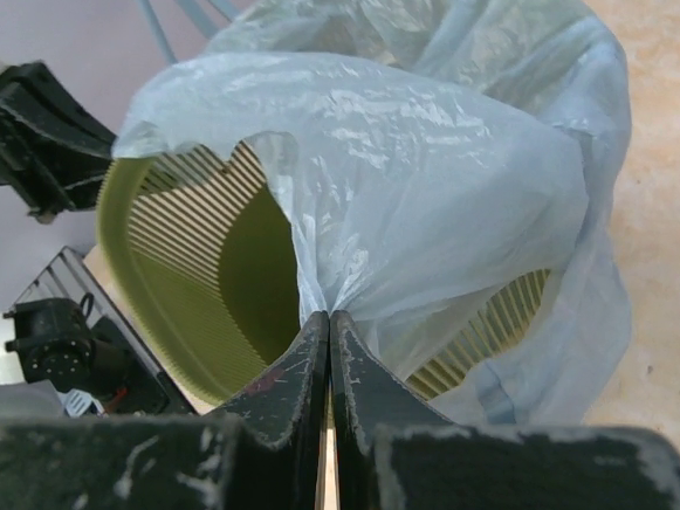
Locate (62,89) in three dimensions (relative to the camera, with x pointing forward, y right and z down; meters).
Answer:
(0.360, -0.199, -0.119)

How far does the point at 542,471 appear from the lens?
0.104ft

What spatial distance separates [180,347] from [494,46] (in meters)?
0.221

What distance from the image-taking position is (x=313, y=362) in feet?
0.334

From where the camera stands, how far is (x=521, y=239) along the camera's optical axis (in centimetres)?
17.3

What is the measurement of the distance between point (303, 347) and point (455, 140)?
95 millimetres

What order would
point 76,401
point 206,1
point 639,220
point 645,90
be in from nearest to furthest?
point 639,220 → point 645,90 → point 206,1 → point 76,401

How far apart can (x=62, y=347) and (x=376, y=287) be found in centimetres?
50.0

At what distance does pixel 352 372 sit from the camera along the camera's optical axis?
96 millimetres

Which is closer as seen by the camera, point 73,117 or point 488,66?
point 488,66

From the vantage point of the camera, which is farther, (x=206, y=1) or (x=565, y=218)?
(x=206, y=1)

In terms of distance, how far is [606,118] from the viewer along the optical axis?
0.198 metres

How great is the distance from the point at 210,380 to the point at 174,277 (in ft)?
0.268

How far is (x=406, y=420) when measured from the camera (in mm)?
74

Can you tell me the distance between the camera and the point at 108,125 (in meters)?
0.793

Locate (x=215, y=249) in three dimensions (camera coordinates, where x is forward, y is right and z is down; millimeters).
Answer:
(373, -91, -4)

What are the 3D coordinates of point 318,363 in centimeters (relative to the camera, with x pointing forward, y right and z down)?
(10.3, -0.4, 2.2)

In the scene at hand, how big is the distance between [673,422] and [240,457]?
1.463 feet

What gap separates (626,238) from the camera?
17.93 inches

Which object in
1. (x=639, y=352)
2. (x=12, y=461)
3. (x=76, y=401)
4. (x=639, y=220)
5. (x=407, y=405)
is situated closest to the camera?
(x=12, y=461)

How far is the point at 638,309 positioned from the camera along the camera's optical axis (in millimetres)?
425

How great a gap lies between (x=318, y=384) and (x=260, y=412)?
0.016 metres

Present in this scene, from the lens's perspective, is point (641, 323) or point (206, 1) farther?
point (206, 1)
